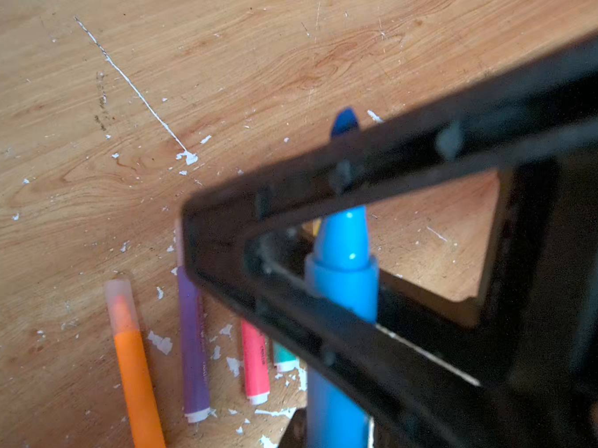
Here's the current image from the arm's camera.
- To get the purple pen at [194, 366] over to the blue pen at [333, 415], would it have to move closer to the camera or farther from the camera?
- Closer.
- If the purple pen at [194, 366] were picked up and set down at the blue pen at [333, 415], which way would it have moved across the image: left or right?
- Right.
